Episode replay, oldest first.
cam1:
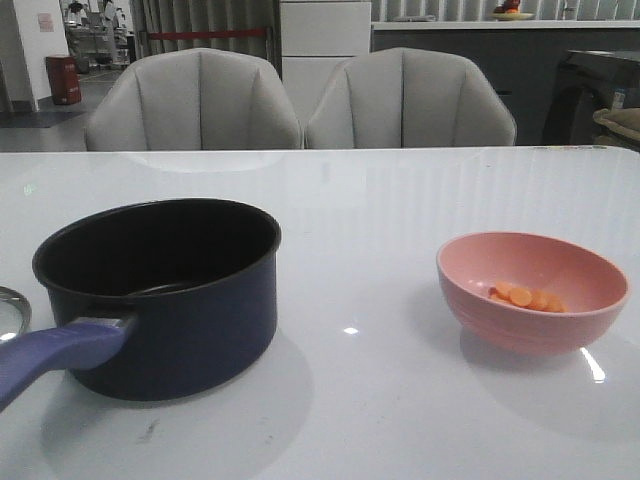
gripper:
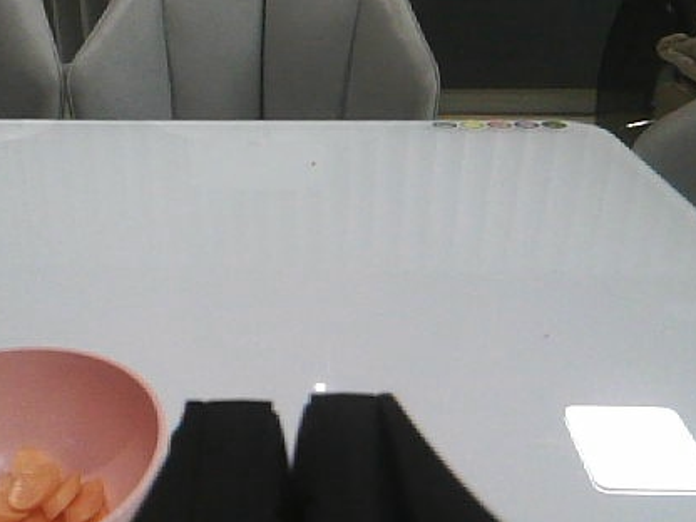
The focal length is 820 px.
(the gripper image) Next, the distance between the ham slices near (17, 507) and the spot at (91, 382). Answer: Around 59 mm.
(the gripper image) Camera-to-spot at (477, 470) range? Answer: Around 392 mm.
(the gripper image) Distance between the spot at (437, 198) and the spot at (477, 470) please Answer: Around 332 mm.
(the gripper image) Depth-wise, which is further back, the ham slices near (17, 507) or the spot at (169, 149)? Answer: The spot at (169, 149).
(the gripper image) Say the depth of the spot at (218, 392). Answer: Around 436 mm.
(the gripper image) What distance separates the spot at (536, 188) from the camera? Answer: Around 714 mm.
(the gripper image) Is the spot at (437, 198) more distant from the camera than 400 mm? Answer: Yep.
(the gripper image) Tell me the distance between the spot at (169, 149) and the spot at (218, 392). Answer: Around 395 mm.
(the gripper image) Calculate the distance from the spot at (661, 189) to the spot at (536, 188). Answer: Around 102 mm.
